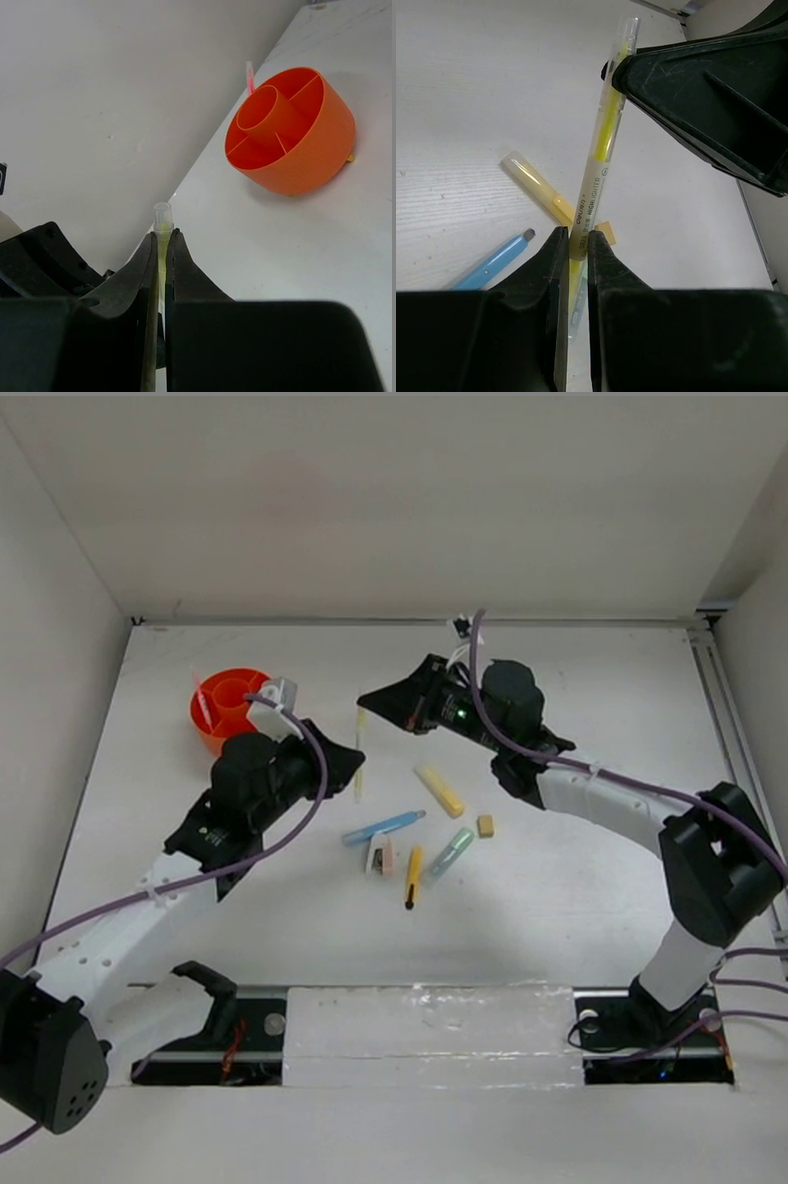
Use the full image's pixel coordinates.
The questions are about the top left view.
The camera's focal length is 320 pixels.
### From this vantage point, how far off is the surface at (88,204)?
67.2cm

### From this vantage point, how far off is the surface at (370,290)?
32.3cm

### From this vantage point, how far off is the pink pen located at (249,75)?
44.3cm

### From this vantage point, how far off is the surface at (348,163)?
40.6cm

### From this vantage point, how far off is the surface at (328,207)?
39.9cm

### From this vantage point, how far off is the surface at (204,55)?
63.8cm

